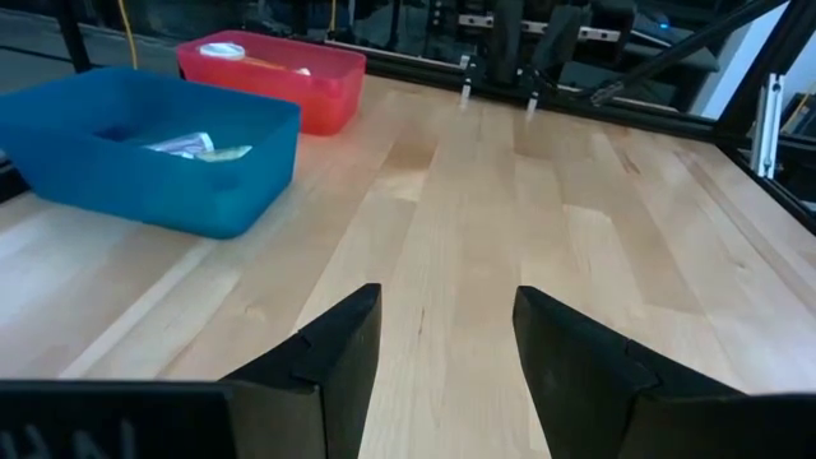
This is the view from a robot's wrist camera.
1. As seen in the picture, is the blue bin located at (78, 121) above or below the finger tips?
In the picture, the blue bin located at (78, 121) is above the finger tips.
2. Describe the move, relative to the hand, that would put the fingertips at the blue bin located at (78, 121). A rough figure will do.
Should be 0.29 metres to the left, 0.03 metres up and 0.25 metres forward.
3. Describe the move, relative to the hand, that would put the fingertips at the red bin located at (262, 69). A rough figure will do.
Should be 0.17 metres to the left, 0.07 metres up and 0.37 metres forward.
